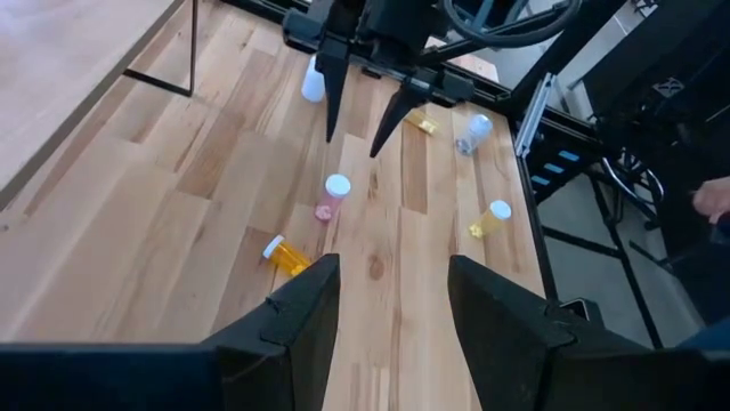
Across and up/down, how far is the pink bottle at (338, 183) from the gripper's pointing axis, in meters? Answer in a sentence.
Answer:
To line the gripper up with the pink bottle at (338, 183) in its own frame, it should move 0.043 meters to the left and 0.054 meters down.
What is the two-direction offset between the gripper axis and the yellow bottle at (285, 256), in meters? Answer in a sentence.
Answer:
You'd move 0.095 meters to the left and 0.120 meters down.
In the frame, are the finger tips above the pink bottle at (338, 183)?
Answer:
No.
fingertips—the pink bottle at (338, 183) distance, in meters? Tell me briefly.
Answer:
roughly 0.293 meters
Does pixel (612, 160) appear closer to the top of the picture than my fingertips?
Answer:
Yes.
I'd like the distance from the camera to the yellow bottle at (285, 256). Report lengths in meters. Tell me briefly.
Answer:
0.379 meters.
